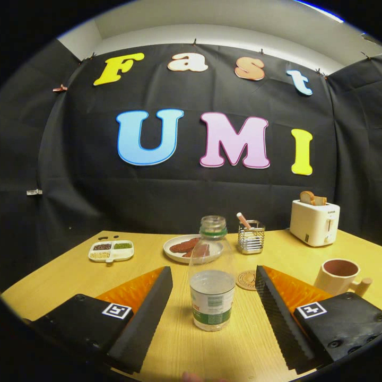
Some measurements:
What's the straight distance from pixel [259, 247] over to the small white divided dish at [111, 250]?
~18.7 in.
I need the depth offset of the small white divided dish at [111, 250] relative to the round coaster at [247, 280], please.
~5.8 in.
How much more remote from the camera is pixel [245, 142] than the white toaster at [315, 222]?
~12.2 in.
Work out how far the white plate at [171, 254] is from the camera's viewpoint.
~18.4 in.
